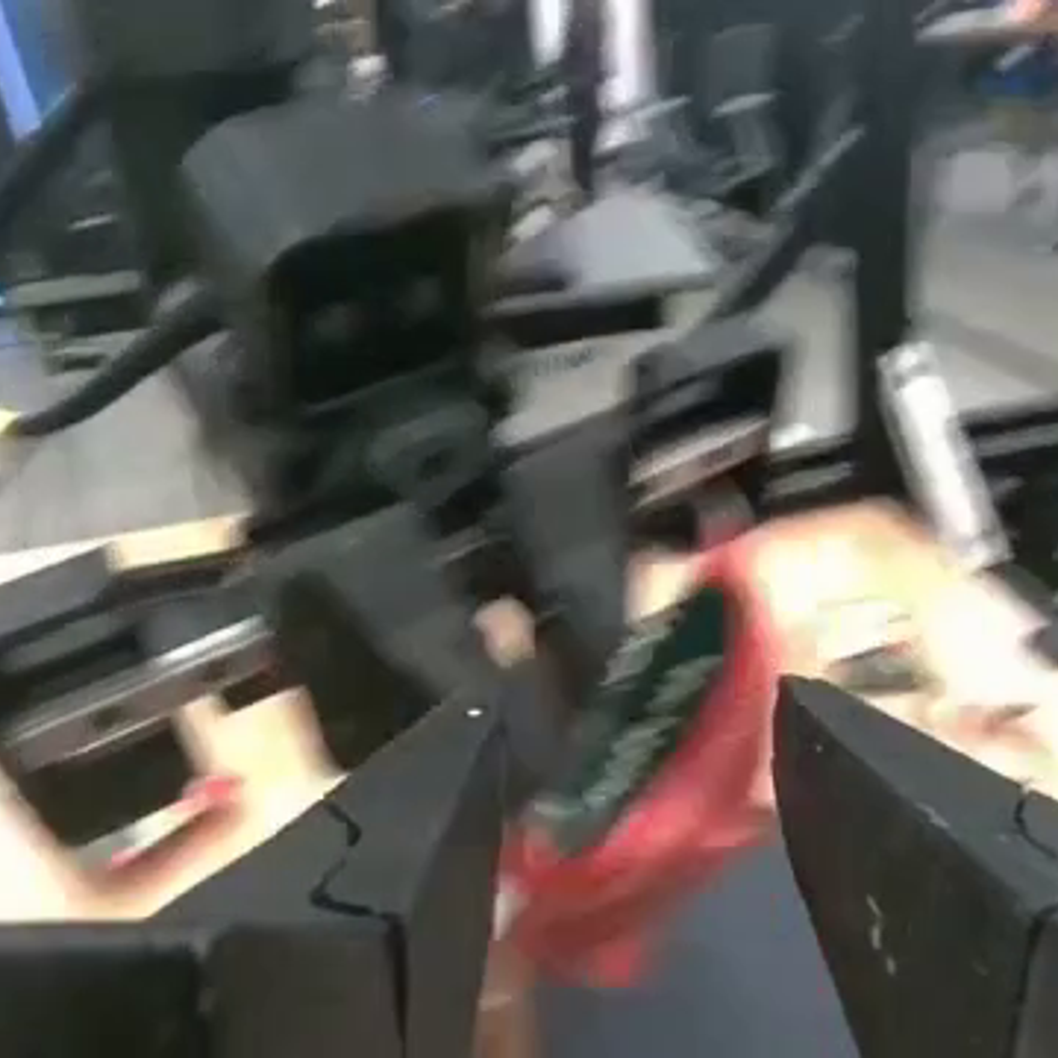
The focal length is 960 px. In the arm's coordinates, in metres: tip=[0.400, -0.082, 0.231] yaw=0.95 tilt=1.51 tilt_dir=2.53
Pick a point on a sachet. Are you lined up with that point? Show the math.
Sachet: at (624, 768)
Spot straight below the gripper: (646, 887)
Gap right in the picture: about -0.001 m
Gap up in the picture: about 0.014 m
Picture right, in the arm's axes = (cos(yaw), sin(yaw)) = (cos(0.95), sin(0.95)) = (0.582, 0.813)
Picture up, in the arm's axes = (-sin(yaw), cos(yaw)) = (-0.813, 0.582)
Move = gap right * picture right + gap up * picture up = -0.001 * (0.582, 0.813) + 0.014 * (-0.813, 0.582) = (-0.012, 0.007) m
Goal = tip + move = (0.400, -0.082) + (-0.012, 0.007) = (0.388, -0.075) m
Length of the move = sqrt((-0.012)^2 + 0.007^2) = 0.014 m
Lined up (within 0.02 m)? 0.014 < 0.02, so yes
